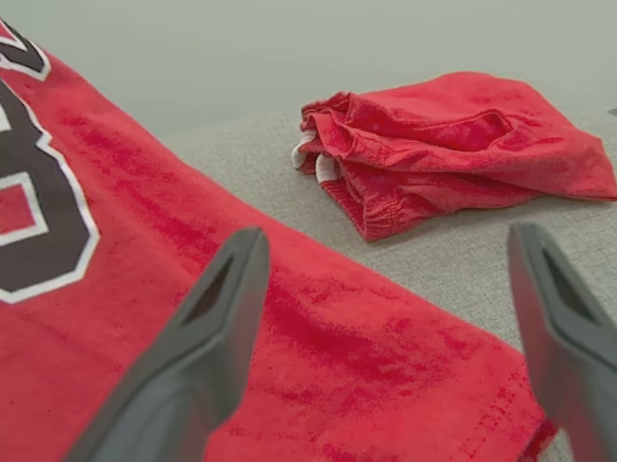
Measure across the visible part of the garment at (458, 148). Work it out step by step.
Real size ≈ 15.6 cm
Opposite edges: (311, 173), (577, 129)
Apparent size = √((577 - 311)² + (173 - 129)²) = 270 px
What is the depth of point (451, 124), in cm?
32.6
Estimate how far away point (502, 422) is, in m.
0.217
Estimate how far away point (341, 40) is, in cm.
86.0
